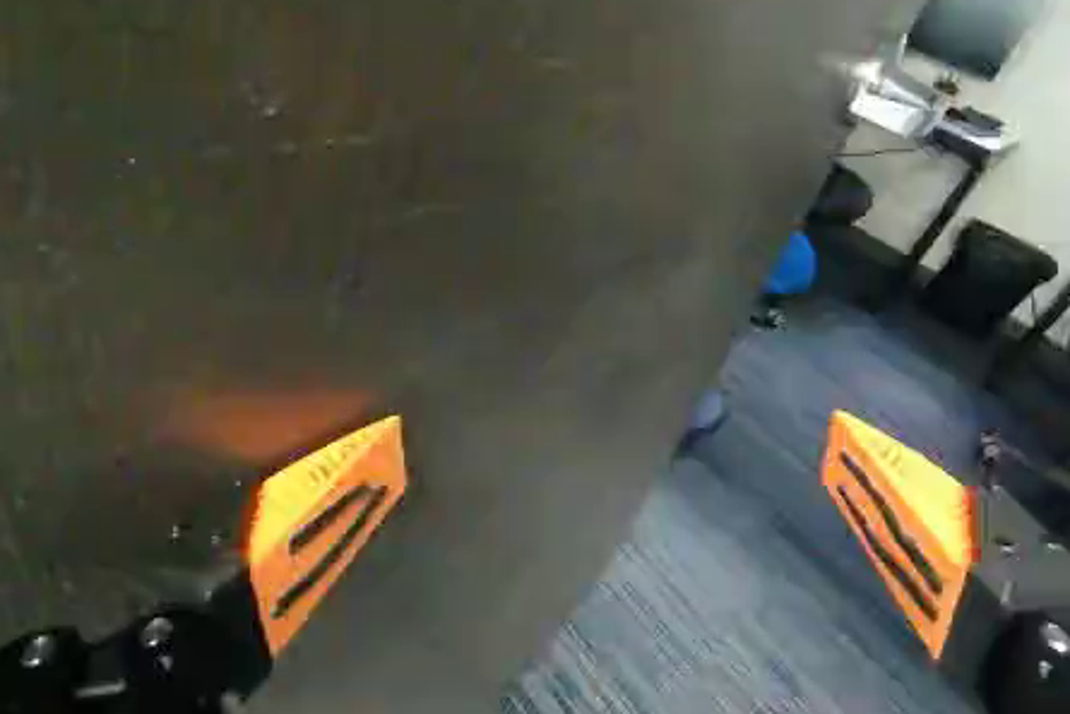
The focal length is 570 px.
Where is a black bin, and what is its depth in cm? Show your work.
Location: (991, 272)
Endpoints: (960, 327), (1017, 238)
Span in pixels = √((1017 − 960)² + (327 − 238)²) = 106 px
True span ≈ 41.7 cm
Depth = focal length × true span ÷ span in pixels = 570 × 41.7 ÷ 106 = 224.2 cm
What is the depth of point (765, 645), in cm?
109.9
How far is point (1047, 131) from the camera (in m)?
2.296
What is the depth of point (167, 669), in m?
0.095
